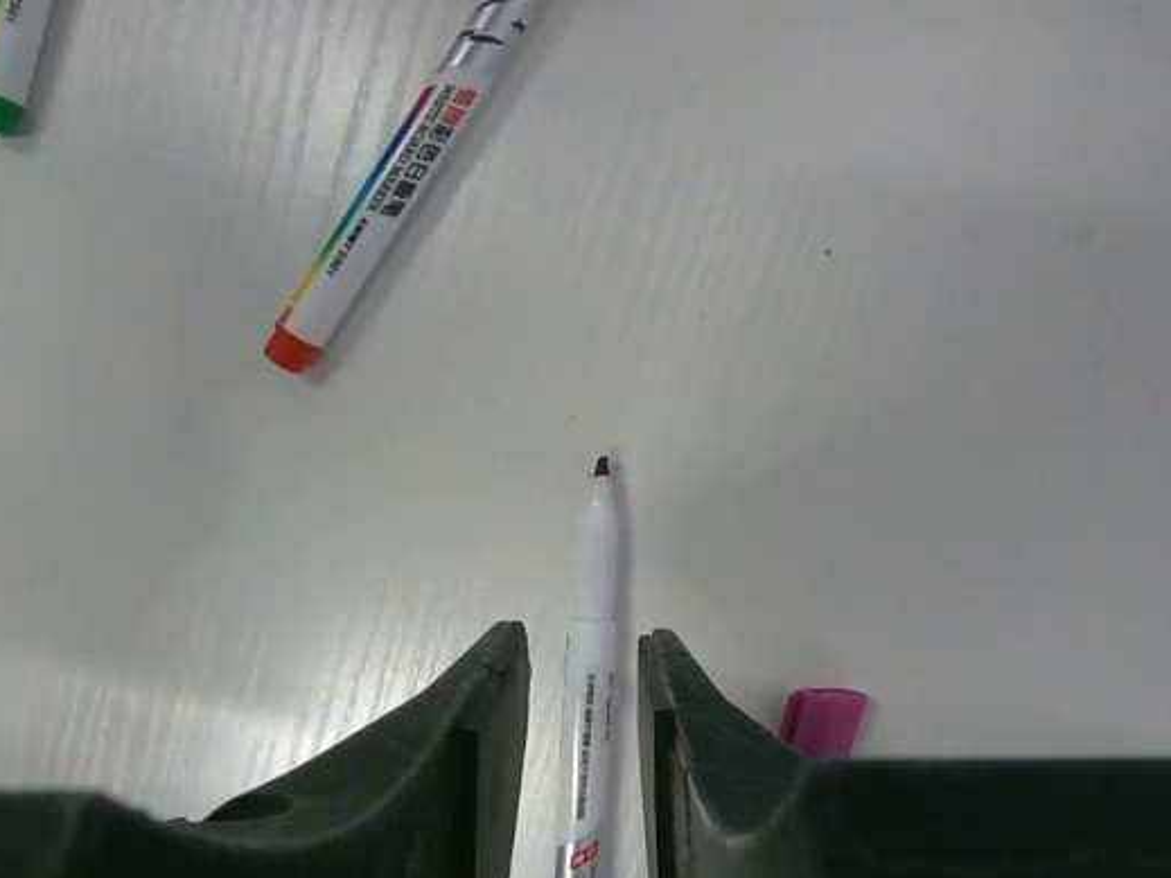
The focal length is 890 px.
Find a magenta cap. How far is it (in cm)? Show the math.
Pixel: (822, 716)
Edge pixels: (781, 723), (860, 723)
Apparent size = 860 − 781 = 79 px
Physical size ≈ 1.6 cm
Depth = focal length × physical size / apparent size = 890 × 1.6 / 79 = 18.0 cm
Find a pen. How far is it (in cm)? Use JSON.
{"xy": [481, 50], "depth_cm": 17.5}
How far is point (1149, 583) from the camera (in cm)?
17.1
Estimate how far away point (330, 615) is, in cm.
19.5
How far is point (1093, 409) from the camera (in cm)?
16.9
